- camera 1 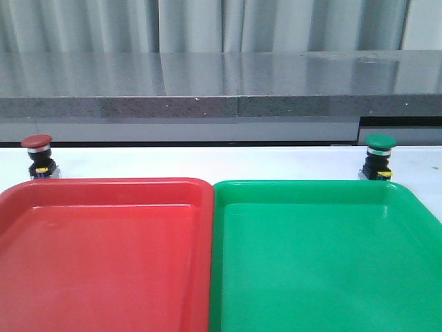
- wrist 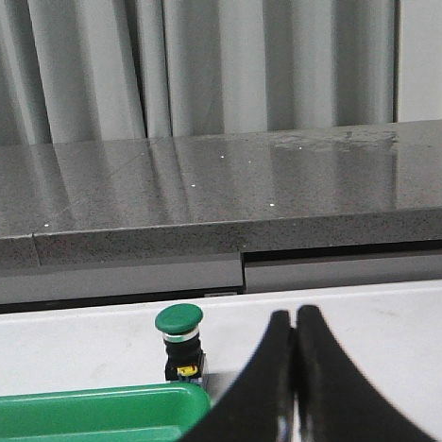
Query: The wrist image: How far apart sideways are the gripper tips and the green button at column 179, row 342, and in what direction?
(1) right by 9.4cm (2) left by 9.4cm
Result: 2
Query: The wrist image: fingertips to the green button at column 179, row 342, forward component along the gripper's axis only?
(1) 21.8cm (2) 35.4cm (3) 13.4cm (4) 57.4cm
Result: 1
